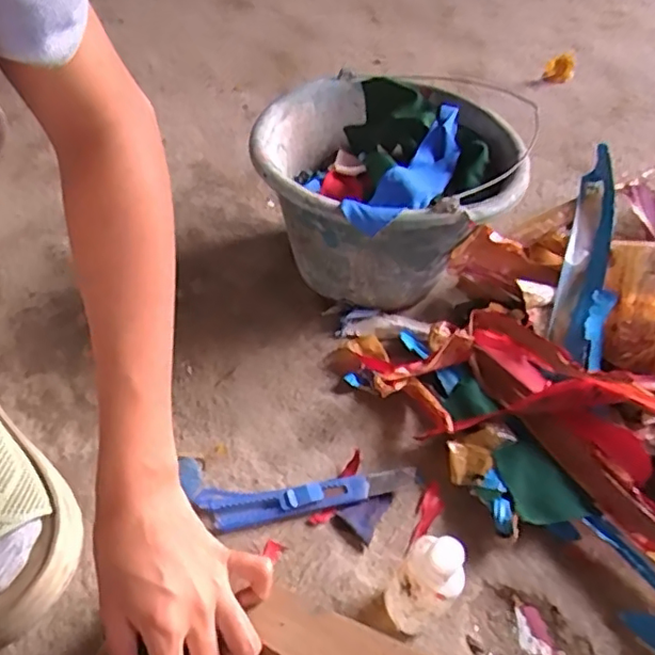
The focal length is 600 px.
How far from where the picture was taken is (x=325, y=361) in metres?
0.586

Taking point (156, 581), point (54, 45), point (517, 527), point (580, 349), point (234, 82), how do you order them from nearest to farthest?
1. point (54, 45)
2. point (156, 581)
3. point (517, 527)
4. point (580, 349)
5. point (234, 82)

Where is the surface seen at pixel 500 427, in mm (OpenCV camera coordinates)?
(147, 84, 519)

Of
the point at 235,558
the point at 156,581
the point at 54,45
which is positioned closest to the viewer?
the point at 54,45

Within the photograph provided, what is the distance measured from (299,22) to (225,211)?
0.488 m

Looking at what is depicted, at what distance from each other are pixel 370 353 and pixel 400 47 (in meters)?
0.673

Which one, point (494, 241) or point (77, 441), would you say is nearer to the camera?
point (77, 441)

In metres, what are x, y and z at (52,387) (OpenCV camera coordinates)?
(-0.246, 0.054, 0.533)

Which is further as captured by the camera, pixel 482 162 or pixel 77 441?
pixel 482 162

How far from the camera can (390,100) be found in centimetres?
65.4

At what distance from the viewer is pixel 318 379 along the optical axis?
572 mm

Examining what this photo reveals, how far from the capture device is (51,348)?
1.836 ft

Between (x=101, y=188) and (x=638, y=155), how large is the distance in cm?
82.7

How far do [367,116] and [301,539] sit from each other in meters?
0.450

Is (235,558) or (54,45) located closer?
(54,45)

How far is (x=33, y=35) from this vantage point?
238 millimetres

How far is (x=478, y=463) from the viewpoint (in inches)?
19.83

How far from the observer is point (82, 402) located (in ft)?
1.730

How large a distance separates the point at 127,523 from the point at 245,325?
29.9 cm

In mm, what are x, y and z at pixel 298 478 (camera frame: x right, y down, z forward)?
(-24, 123, 494)

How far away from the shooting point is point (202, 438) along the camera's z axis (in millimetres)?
518

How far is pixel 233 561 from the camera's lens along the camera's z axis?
0.365 meters

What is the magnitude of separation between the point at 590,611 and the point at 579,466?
106 mm
